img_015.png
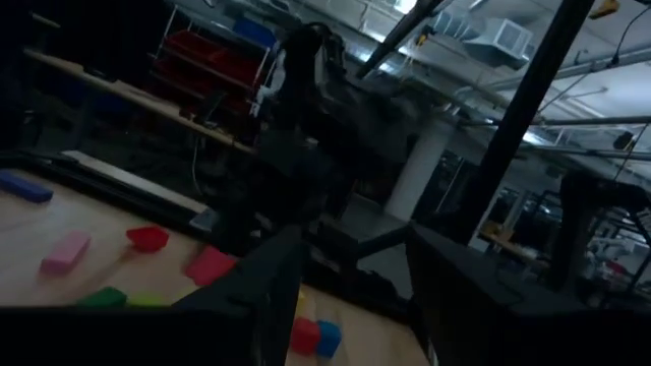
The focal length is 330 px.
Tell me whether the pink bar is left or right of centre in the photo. Left
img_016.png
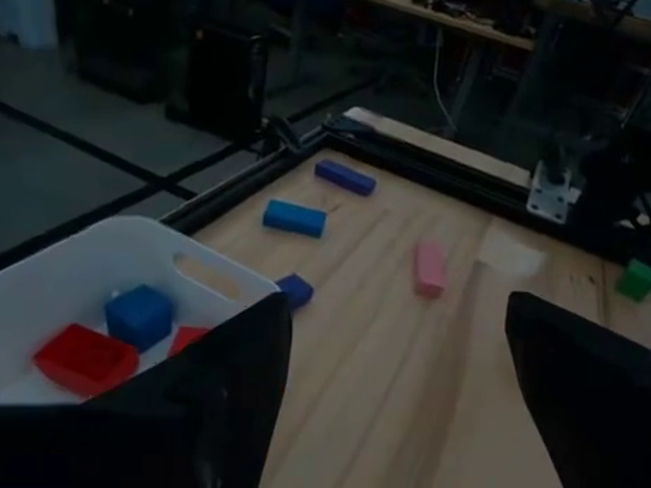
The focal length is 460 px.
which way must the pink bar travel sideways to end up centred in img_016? Left
